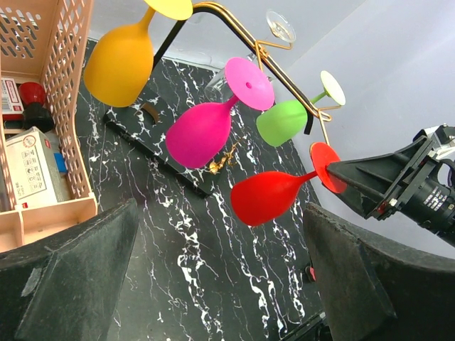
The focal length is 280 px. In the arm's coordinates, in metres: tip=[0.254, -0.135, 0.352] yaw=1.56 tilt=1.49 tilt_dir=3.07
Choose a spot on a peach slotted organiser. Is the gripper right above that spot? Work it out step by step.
Peach slotted organiser: pixel (43, 32)
Spot straight below the gripper: (67, 296)
Offset right in the image ≈ -0.154 m
Offset up in the image ≈ 0.318 m
Image right, in the arm's axes = (cos(yaw), sin(yaw)) = (cos(1.56), sin(1.56)) = (0.011, 1.000)
Image up, in the arm's axes = (-sin(yaw), cos(yaw)) = (-1.000, 0.011)
Move = offset right × image right + offset up × image up = -0.154 × (0.011, 1.000) + 0.318 × (-1.000, 0.011) = (-0.320, -0.151) m
New position = tip + move = (0.254, -0.135) + (-0.320, -0.151) = (-0.066, -0.286) m
Distance to move = √((-0.320)² + (-0.151)²) = 0.354 m
Lined up (within 0.02 m)? 0.354 ≥ 0.02, so no
